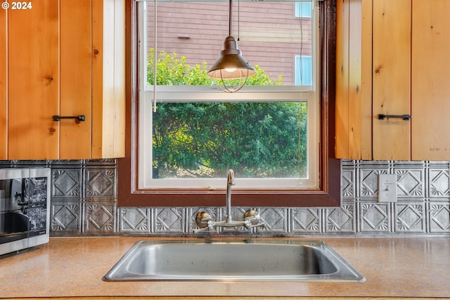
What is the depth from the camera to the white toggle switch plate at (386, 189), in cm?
156.1
